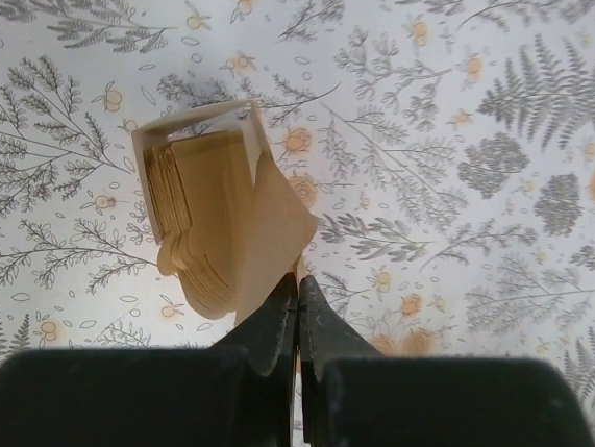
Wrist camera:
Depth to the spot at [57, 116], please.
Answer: Around 26 centimetres.
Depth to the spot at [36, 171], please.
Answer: Around 26 centimetres.
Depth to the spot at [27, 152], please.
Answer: Around 26 centimetres.
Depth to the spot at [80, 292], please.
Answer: Around 28 centimetres.
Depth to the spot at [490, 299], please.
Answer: Around 38 centimetres.
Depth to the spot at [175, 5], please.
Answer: Around 27 centimetres.
